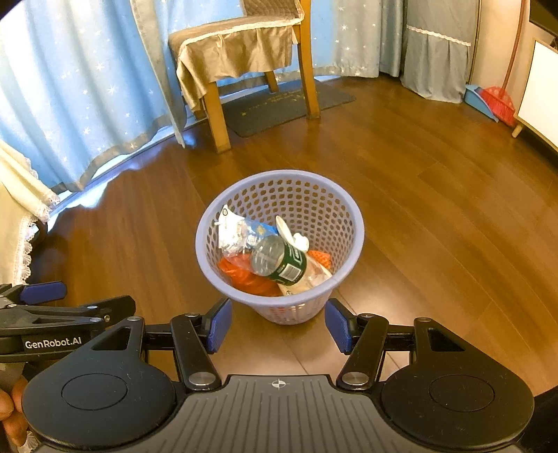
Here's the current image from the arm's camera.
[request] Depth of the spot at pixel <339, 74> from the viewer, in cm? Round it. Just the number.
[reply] 117
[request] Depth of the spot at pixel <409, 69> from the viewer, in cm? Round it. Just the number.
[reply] 103
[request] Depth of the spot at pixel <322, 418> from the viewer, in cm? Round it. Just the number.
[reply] 4
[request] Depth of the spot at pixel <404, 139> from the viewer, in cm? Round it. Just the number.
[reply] 82
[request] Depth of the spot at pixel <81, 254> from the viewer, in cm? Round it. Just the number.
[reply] 67
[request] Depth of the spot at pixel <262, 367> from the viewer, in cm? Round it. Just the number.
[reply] 45
